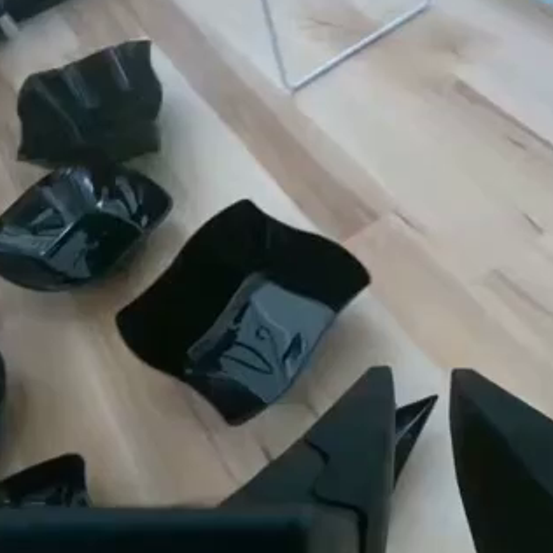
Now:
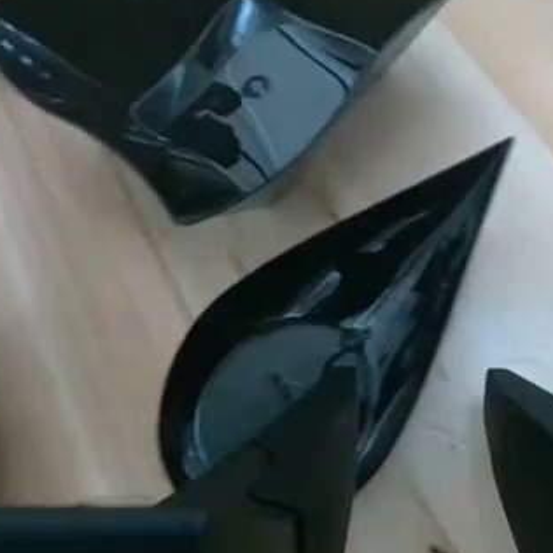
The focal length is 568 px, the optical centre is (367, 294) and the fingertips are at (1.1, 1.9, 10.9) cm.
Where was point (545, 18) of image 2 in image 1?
[423, 279]
